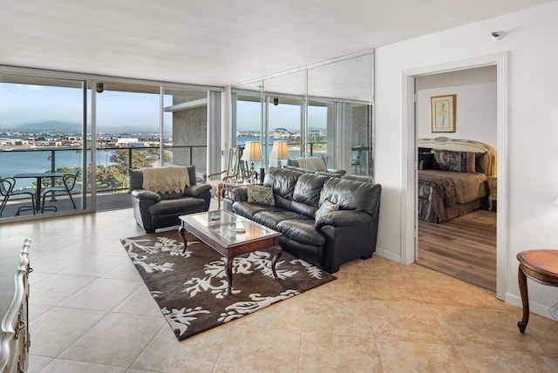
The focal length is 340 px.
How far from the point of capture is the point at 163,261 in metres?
3.77

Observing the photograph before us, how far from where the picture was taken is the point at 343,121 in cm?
466

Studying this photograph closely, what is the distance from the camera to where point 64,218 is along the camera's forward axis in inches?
228

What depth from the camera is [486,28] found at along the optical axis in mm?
2959

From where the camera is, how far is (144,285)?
319cm

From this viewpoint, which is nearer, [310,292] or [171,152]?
[310,292]

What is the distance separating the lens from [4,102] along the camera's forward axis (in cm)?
534

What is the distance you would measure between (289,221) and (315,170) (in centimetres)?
148

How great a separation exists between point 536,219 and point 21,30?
5.17m

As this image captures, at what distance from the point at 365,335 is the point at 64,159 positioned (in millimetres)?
5859

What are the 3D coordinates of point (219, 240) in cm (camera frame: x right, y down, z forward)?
(-57, 51, 318)

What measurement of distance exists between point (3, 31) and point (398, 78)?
426cm

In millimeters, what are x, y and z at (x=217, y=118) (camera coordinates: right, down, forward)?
(-1385, -1542, 7570)

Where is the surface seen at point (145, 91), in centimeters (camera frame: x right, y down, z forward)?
(-273, -193, 686)

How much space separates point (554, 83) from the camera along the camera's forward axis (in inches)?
102

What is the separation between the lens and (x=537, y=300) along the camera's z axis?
2742 millimetres

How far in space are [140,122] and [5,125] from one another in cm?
219

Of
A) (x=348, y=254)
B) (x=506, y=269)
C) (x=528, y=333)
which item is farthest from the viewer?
(x=348, y=254)

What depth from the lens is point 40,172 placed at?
5715 mm

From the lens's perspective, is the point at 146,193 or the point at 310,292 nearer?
the point at 310,292

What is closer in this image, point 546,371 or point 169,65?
point 546,371

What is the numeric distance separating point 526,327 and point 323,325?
146cm

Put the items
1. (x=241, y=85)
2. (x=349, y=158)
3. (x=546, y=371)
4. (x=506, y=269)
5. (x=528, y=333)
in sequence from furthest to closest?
(x=241, y=85)
(x=349, y=158)
(x=506, y=269)
(x=528, y=333)
(x=546, y=371)
